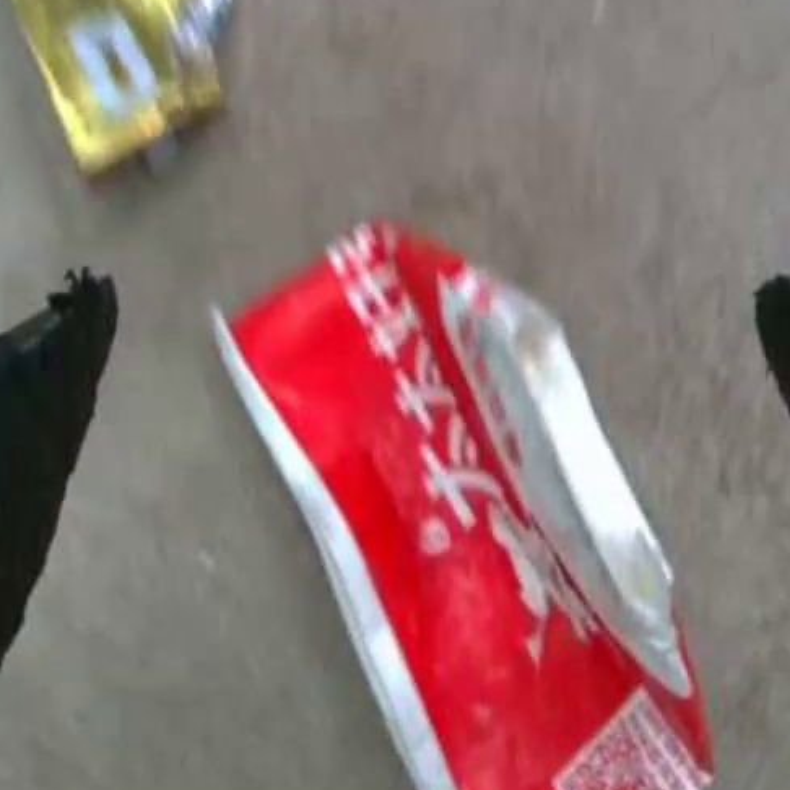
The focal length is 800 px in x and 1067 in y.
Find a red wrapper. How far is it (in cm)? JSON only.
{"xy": [473, 503], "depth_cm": 23.2}
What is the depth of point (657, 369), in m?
0.267
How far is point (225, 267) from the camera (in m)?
0.266
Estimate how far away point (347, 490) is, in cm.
23.3
